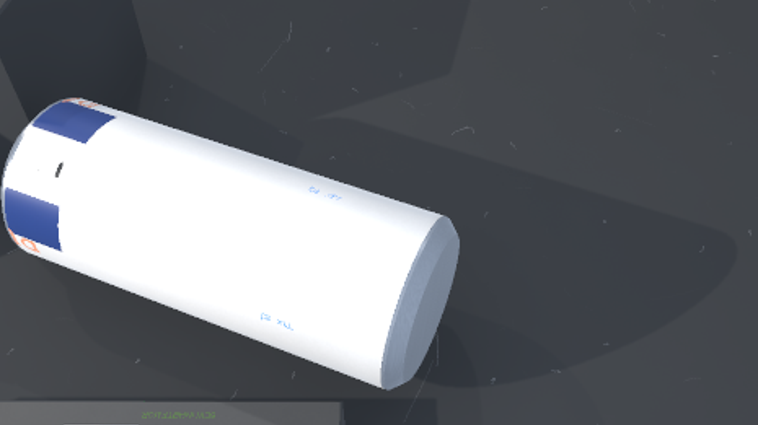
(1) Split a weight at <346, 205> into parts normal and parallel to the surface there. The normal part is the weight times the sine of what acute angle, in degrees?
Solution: 76
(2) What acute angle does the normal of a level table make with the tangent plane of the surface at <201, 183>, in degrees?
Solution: 84
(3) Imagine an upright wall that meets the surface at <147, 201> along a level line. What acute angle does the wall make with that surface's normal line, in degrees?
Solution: 28
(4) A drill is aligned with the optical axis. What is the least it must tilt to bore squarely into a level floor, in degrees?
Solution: 40
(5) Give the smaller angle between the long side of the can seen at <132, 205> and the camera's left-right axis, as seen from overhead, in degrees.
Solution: 23
